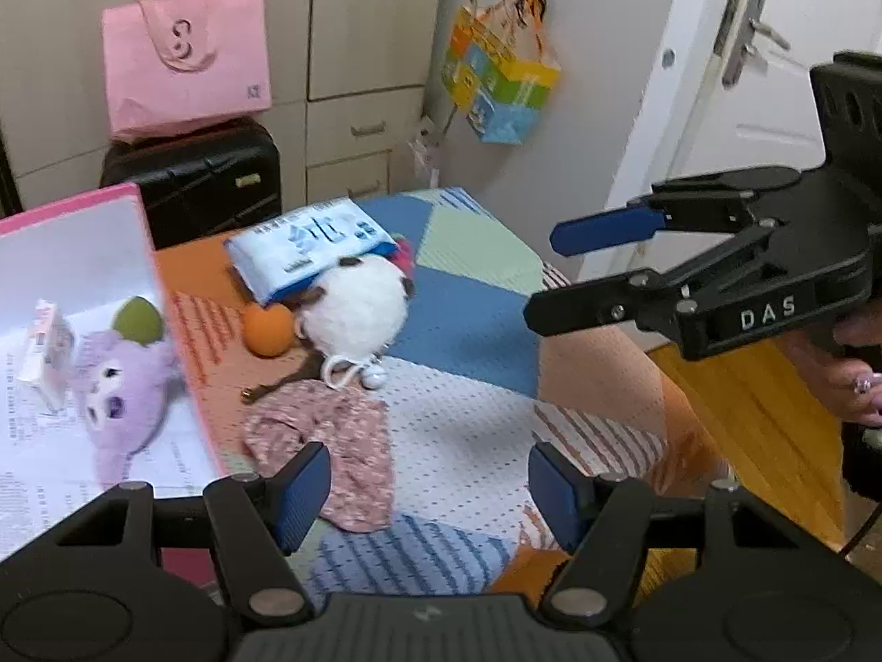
Operator: Width across the orange plush ball, please. Answer in m. Just the number.
Robot: 0.038
